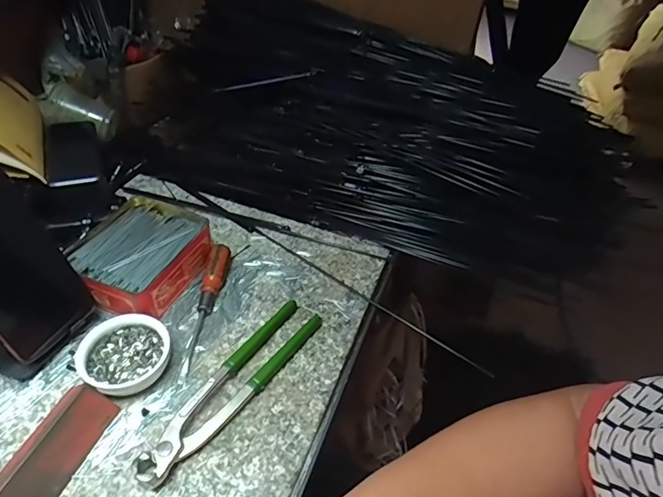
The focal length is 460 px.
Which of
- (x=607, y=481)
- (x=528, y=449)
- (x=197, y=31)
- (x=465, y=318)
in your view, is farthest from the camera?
(x=465, y=318)

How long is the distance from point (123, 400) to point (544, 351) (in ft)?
4.26

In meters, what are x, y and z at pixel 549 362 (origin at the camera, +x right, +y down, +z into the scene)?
(0.666, 0.350, 1.402)

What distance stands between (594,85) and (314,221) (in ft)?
7.92

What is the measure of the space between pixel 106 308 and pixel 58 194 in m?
0.16

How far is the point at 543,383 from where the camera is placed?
1.44 meters

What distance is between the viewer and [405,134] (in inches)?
22.87

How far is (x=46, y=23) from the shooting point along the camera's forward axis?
2.192 ft

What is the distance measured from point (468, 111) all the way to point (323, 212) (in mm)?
218

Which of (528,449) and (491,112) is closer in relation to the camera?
(528,449)

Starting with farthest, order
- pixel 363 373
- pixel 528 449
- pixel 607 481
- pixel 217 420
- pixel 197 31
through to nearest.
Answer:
1. pixel 363 373
2. pixel 197 31
3. pixel 217 420
4. pixel 528 449
5. pixel 607 481

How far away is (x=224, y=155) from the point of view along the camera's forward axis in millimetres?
618

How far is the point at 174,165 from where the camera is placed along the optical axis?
2.049 ft

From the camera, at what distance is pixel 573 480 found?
12.49 inches

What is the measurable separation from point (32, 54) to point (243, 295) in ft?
1.68

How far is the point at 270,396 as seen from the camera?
1.309 ft

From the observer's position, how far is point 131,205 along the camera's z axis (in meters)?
0.51

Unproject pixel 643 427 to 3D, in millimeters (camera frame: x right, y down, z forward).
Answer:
(186, 106, 272)

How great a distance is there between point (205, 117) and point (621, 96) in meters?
2.29

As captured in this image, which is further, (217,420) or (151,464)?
(217,420)

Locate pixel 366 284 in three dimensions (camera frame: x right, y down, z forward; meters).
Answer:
(0.038, 0.040, 0.507)

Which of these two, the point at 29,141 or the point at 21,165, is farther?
the point at 29,141

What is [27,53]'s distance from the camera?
666mm
